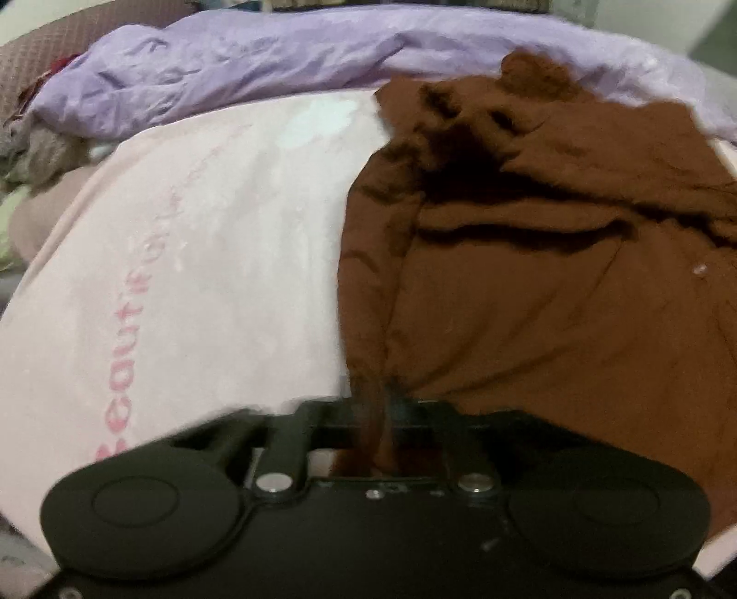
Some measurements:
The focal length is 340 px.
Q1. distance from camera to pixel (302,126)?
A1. 37.7 centimeters, roughly.

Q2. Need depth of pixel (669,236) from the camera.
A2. Its depth is about 20.8 centimeters.

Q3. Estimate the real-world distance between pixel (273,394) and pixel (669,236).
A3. I get 32.3 centimeters.

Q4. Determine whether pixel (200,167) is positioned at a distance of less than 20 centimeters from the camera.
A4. no

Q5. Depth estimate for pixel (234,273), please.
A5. The camera is 23.7 centimeters from pixel (234,273).

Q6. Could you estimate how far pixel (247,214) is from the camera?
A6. It's about 27.8 centimeters away.

